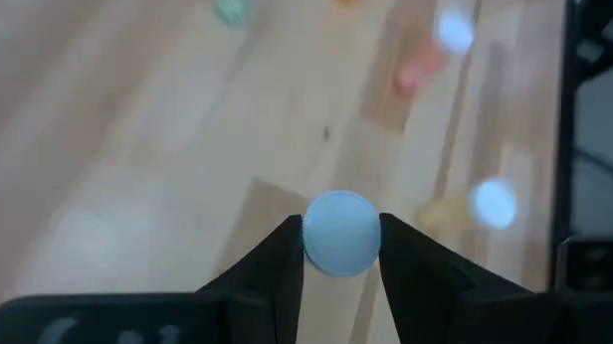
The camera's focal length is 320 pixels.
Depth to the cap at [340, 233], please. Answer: About 10.2 cm.
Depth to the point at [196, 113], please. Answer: About 21.3 cm.
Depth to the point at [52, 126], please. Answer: About 18.9 cm.
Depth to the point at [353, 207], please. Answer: About 10.5 cm.
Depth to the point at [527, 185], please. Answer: About 26.6 cm.
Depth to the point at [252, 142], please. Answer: About 21.7 cm.
